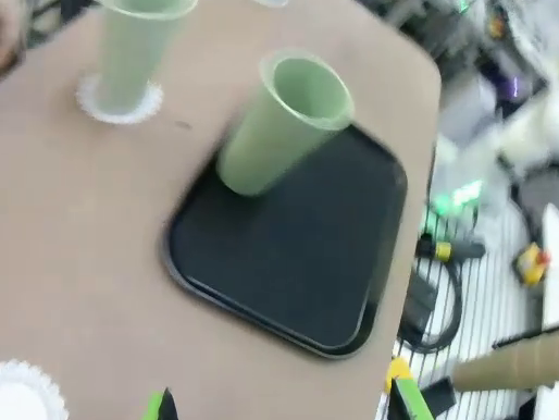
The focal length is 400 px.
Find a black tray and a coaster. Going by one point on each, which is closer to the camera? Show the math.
Black tray: pixel (293, 258), depth ≈ 44.9 cm
Coaster: pixel (20, 416), depth ≈ 27.8 cm
Comparison: 27.8 < 44.9
Closer: coaster
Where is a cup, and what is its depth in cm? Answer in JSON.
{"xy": [283, 127], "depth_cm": 32.3}
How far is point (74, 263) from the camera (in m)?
0.344
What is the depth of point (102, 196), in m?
0.376
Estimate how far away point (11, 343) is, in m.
0.294
